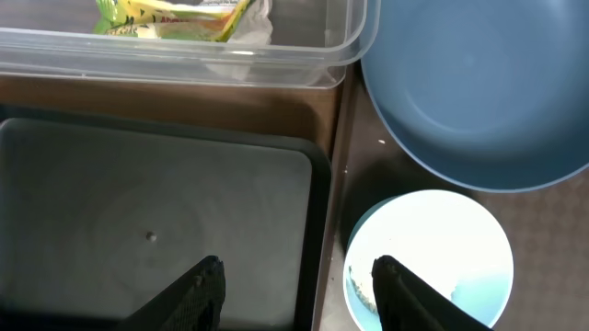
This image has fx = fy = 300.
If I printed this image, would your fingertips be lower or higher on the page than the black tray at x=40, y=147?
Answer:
In the image, the fingertips appear lower than the black tray at x=40, y=147.
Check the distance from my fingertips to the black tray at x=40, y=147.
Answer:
Around 9.8 inches to the black tray at x=40, y=147.
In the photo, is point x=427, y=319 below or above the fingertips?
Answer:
Point x=427, y=319 appears below the fingertips in the photo.
